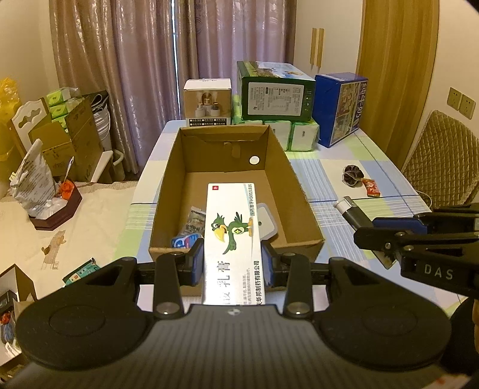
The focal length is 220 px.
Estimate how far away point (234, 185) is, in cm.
18.5
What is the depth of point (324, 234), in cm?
43.7
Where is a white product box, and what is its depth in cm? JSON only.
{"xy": [233, 266], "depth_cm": 13.8}
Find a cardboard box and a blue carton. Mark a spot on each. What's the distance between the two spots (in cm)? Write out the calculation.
Cardboard box: pixel (207, 97), depth ≈ 59.4 cm
Blue carton: pixel (340, 95), depth ≈ 58.3 cm
Difference in the image plane ≈ 40.1 cm
Depth difference = 59.4 - 58.3 = 1.1 cm
Distance = √(difference in the image plane² + depth difference²) = √(40.1² + 1.1²) = 40.1 cm
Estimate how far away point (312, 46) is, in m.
1.030
